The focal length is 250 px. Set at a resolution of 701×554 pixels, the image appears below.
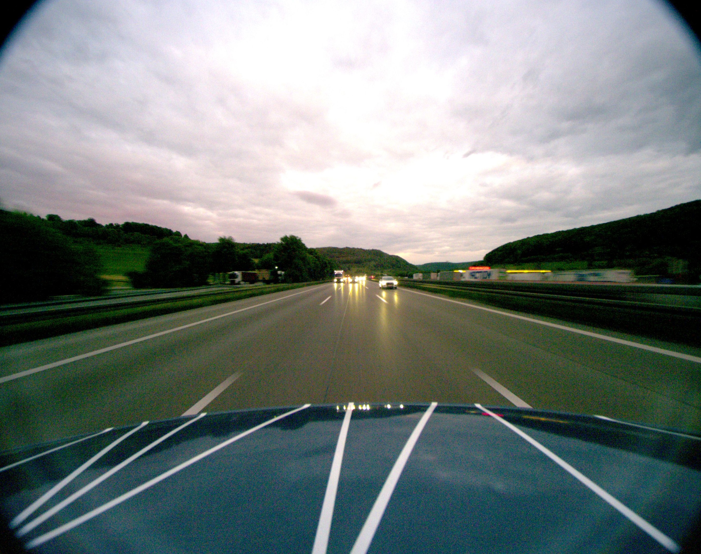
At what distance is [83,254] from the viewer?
40.6 meters

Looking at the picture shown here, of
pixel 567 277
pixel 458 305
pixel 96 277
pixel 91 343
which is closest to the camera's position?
pixel 91 343

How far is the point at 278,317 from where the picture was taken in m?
10.6

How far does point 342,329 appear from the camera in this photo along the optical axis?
7.83 m

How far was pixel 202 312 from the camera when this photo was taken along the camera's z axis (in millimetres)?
13152

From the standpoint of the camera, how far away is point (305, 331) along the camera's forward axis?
303 inches

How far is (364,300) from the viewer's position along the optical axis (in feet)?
54.8

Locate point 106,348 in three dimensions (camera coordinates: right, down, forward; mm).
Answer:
(-6427, 1786, 6443)

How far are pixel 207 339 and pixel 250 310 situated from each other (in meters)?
6.30

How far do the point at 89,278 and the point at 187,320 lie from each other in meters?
38.2

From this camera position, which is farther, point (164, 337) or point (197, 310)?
point (197, 310)

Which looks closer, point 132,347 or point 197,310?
point 132,347

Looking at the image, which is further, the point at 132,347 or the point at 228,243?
the point at 228,243

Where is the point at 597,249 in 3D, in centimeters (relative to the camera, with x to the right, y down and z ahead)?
(3001, -371, 3012)

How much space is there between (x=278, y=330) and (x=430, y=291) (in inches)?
729

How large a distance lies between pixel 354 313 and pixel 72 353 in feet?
28.3

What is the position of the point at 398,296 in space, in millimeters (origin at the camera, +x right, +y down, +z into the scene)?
(3689, 1319, 19618)

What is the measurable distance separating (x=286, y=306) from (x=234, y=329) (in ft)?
21.3

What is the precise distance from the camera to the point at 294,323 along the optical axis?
30.0ft

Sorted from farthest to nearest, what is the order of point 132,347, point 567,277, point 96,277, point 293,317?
point 567,277 > point 96,277 > point 293,317 > point 132,347

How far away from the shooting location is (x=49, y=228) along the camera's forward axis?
93.0ft

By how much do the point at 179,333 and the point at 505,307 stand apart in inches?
547

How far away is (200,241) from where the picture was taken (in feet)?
224
